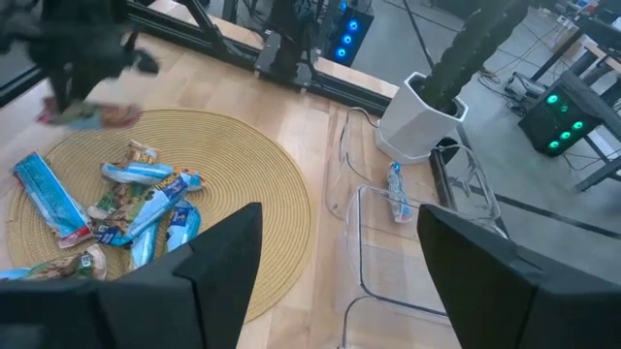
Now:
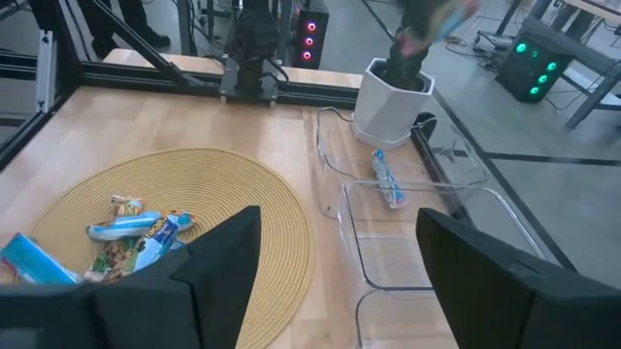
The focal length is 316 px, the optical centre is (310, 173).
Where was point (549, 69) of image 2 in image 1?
[575, 127]
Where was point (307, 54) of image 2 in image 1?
[341, 52]
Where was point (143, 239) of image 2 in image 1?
[152, 189]
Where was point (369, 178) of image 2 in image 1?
[381, 187]
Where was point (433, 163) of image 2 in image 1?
[445, 188]
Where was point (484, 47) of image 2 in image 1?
[516, 90]
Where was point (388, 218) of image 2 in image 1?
[390, 231]
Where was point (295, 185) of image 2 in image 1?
[307, 175]
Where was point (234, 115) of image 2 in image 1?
[263, 92]
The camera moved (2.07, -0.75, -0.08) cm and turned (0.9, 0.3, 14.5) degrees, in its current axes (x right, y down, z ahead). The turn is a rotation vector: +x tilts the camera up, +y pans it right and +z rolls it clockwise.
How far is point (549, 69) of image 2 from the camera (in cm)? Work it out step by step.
In image 1: (575, 127)
Lens distortion: small
Corrected for the turn = (575, 127) rotated by (-0.9, -0.3, -14.5) degrees = (552, 68)
Parallax in x = 552 - 549 = 3 px, too small to triangulate
Depth by eye ≈ 290.0 cm
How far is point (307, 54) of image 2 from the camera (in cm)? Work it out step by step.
In image 1: (341, 52)
Lens distortion: small
Corrected for the turn = (341, 52) rotated by (-0.9, -0.3, -14.5) degrees = (309, 54)
Parallax in x = 309 - 307 = 2 px, too small to triangulate
Depth by eye ≈ 268.1 cm
